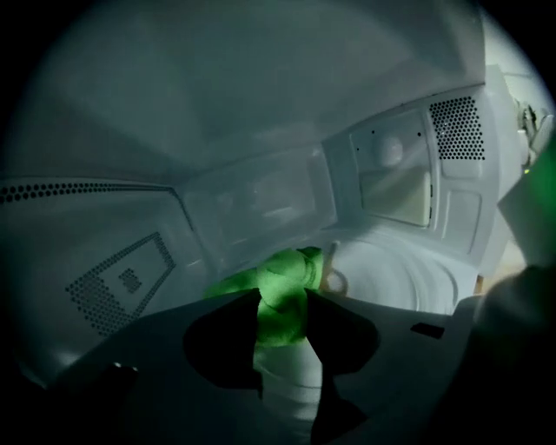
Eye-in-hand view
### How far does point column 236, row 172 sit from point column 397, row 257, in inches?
10.9 inches

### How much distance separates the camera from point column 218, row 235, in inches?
8.7 inches

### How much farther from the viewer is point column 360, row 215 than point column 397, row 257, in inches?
3.0 inches

